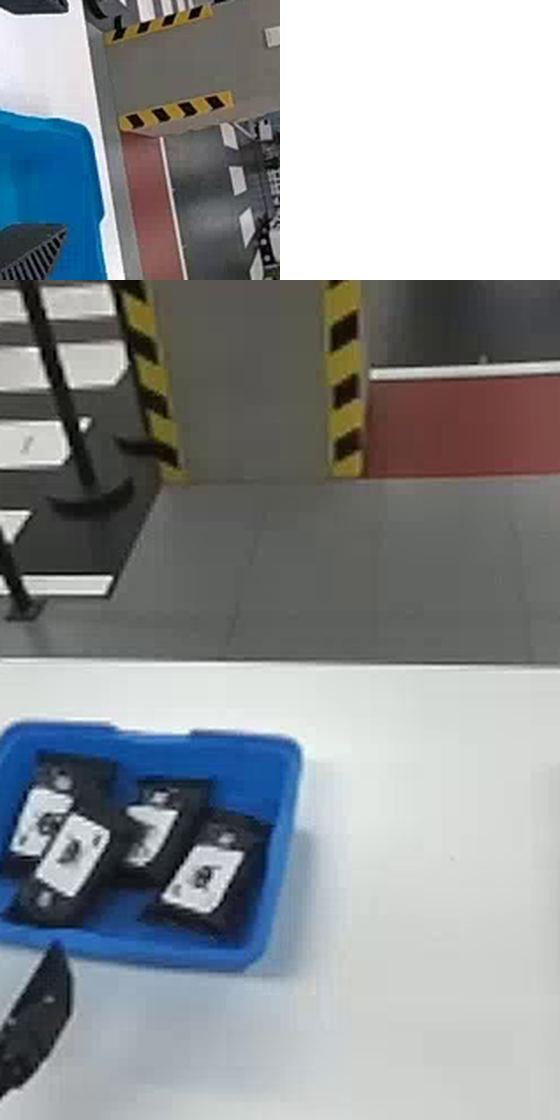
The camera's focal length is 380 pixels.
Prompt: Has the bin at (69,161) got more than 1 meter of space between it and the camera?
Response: No

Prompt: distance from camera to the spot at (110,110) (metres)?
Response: 2.61

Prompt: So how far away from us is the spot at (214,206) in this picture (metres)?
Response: 5.08

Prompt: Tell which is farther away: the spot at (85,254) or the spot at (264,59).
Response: spot at (264,59)

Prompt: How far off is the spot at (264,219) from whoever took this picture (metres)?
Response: 9.71

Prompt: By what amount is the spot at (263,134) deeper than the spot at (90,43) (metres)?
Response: 6.83

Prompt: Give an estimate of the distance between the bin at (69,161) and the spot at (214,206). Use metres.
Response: 4.78

